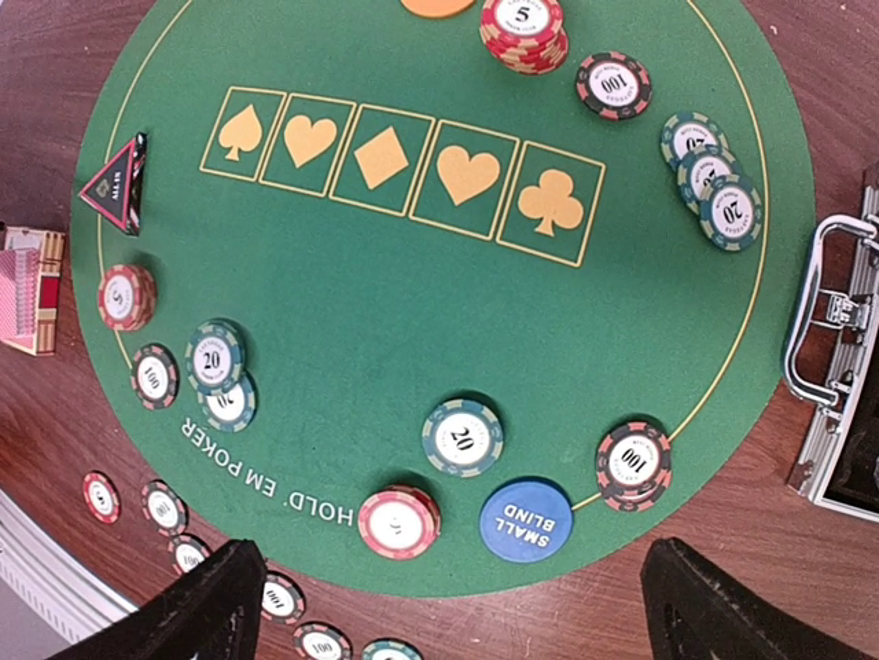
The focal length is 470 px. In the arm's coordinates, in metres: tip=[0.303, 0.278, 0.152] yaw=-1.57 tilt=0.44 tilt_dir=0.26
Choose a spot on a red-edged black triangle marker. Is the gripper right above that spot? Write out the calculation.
Red-edged black triangle marker: pixel (111, 193)
Where the gripper would land: (485, 439)
Gap right in the image ≈ -0.233 m
Gap up in the image ≈ 0.147 m
Image right, in the arm's axes = (cos(yaw), sin(yaw)) = (cos(-1.57), sin(-1.57)) = (0.001, -1.000)
Image up, in the arm's axes = (-sin(yaw), cos(yaw)) = (1.000, 0.001)
Move = gap right × image right + gap up × image up = -0.233 × (0.001, -1.000) + 0.147 × (1.000, 0.001) = (0.147, 0.233) m
Goal = tip + move = (0.303, 0.278) + (0.147, 0.233) = (0.450, 0.511) m
Length of the move = √(0.147² + 0.233²) = 0.275 m
Lined up (within 0.02 m)? 0.275 ≥ 0.02, so no
